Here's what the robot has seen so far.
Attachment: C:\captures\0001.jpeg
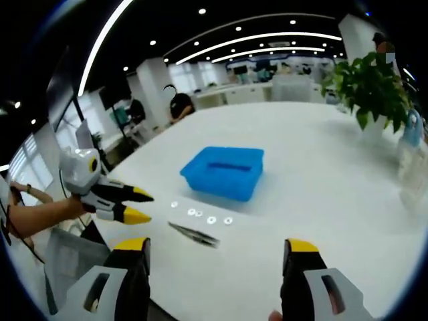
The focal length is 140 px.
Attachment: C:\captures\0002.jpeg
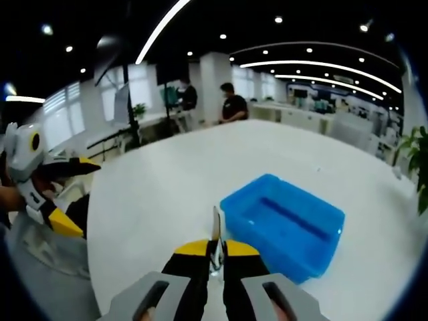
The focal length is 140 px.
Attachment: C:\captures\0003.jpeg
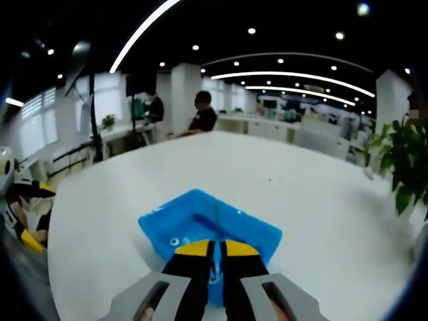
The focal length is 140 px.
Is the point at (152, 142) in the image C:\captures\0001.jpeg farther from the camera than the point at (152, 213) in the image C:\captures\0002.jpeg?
Yes.
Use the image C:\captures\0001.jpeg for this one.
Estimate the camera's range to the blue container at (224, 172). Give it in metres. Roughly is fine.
Around 0.37 metres.
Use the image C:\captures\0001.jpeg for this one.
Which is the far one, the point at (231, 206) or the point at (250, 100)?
The point at (250, 100).
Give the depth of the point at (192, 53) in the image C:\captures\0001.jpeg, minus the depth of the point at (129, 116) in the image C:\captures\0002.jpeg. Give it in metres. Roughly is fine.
2.89 metres.
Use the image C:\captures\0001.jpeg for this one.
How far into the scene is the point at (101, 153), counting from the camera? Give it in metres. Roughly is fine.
Around 0.72 metres.
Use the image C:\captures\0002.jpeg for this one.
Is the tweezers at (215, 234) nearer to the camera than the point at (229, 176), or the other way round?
The tweezers at (215, 234).
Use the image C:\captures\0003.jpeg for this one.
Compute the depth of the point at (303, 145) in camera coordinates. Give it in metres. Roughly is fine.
Around 1.15 metres.
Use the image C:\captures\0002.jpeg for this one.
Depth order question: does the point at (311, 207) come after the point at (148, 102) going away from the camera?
No.
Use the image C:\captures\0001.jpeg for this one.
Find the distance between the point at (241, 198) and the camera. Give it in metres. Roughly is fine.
Around 0.28 metres.
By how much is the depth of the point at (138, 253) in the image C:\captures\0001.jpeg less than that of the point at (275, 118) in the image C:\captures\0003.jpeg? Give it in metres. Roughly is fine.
4.37 metres.
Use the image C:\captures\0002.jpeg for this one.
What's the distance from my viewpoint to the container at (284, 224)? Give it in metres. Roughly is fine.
Around 0.21 metres.
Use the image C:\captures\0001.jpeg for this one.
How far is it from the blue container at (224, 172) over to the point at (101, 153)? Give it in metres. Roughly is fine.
Around 0.88 metres.
